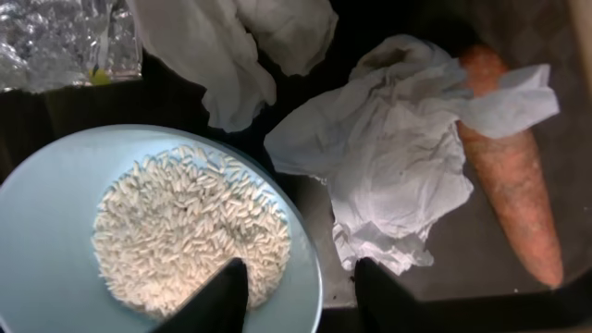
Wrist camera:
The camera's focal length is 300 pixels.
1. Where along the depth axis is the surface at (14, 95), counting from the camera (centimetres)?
13.2cm
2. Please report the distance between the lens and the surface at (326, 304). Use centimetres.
16.4cm
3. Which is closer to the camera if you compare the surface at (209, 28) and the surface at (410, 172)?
the surface at (209, 28)
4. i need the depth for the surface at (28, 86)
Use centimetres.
12.0cm
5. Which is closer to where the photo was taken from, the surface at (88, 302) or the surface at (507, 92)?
the surface at (507, 92)
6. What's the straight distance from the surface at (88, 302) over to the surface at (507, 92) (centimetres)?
17.7cm
